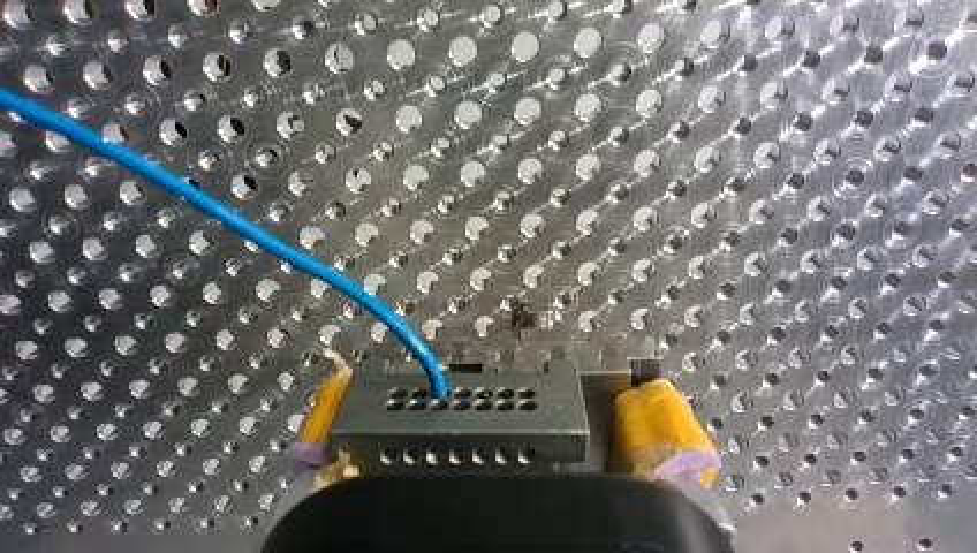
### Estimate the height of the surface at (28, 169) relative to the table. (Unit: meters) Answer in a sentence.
Its height is 0.000 m.

